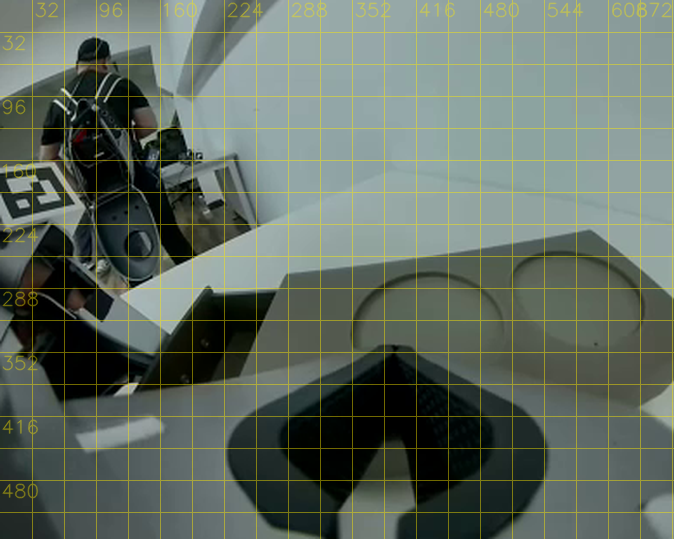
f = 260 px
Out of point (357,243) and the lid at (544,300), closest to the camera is the lid at (544,300).
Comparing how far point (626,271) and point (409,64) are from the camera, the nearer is point (626,271).
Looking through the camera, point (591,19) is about 0.13 m away.
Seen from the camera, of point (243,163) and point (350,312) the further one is point (243,163).
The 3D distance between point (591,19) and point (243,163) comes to 1.80 m.
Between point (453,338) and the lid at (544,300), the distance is 0.06 m.
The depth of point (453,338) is 0.12 m.
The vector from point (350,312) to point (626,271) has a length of 0.17 m.
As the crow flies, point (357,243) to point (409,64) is 0.36 m.
